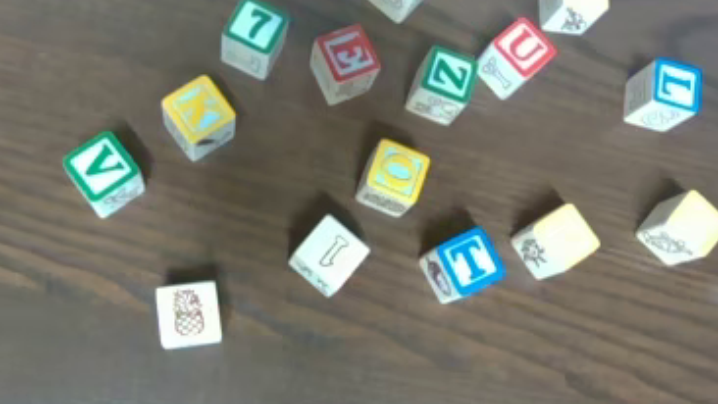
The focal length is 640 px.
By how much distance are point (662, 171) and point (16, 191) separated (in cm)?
39.6

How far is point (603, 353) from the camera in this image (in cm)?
38.9

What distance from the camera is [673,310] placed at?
407mm

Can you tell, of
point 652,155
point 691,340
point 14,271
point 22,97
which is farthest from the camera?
point 652,155

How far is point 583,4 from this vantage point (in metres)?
0.42

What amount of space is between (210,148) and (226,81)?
0.05 meters

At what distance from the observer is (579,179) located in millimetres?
419

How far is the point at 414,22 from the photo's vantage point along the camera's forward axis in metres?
0.42

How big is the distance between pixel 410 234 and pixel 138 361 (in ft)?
0.56

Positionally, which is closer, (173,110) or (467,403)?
(173,110)

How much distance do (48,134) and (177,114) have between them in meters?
0.08

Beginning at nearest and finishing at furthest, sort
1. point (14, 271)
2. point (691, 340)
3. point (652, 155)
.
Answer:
point (14, 271) < point (691, 340) < point (652, 155)

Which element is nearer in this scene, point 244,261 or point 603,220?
point 244,261

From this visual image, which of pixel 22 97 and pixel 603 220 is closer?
pixel 22 97

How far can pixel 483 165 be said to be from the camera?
0.41m

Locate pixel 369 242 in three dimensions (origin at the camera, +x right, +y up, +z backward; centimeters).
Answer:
(0.5, -2.4, -37.6)

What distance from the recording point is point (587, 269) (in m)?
0.40

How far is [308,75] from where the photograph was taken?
0.40 metres

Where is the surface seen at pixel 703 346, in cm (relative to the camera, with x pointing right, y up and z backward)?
(20.8, -8.8, -40.5)

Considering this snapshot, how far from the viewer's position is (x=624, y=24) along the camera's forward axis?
18.16 inches

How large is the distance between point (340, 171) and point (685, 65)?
22.6cm

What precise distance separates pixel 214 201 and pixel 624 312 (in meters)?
0.26

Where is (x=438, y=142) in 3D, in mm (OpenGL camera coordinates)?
(47, 36, -405)
